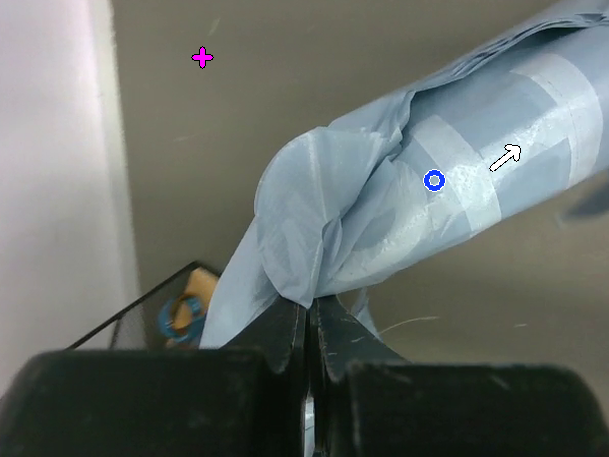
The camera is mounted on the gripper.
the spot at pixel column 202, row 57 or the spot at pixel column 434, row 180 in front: the spot at pixel column 434, row 180
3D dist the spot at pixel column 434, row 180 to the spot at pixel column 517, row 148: 0.04 meters
